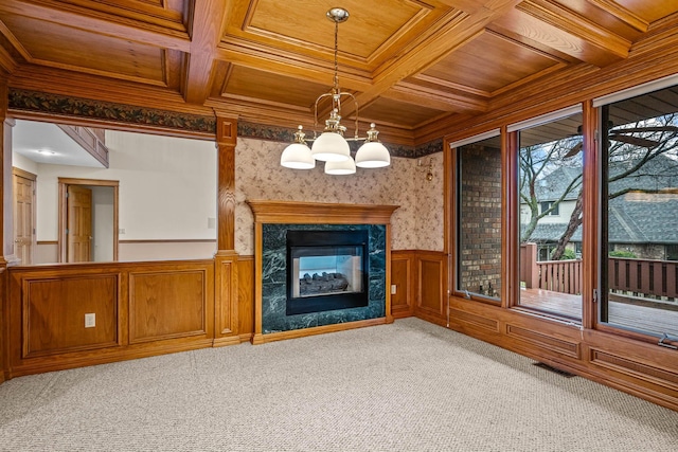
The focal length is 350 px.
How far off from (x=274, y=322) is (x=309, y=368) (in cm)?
97

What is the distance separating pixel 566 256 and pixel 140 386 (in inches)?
150

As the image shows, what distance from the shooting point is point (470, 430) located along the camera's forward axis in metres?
2.11

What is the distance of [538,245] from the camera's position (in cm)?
357

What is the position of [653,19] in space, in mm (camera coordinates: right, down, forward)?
(2035, -1338, 2283)

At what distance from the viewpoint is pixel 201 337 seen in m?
3.61

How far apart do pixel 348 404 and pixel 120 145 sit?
6051 mm

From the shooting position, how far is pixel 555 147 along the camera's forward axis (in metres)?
3.29

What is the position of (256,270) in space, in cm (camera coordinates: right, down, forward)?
(-89, 48, 380)

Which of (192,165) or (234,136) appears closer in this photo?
(234,136)

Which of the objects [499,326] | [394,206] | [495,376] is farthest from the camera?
[394,206]

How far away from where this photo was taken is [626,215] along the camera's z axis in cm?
276

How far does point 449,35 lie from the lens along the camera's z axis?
2350mm

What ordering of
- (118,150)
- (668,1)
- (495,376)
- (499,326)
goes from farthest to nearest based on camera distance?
(118,150)
(499,326)
(495,376)
(668,1)

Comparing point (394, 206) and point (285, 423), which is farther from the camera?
point (394, 206)

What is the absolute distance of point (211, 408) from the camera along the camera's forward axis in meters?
2.37

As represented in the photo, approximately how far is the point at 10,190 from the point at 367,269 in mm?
3561

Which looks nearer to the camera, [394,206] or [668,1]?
[668,1]

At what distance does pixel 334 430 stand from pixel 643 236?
2681 millimetres

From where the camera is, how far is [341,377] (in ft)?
9.37

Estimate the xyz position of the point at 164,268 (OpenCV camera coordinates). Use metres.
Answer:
(-1.72, 0.42, 3.48)

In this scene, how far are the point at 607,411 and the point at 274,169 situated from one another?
3.52 metres

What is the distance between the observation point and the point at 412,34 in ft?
8.09
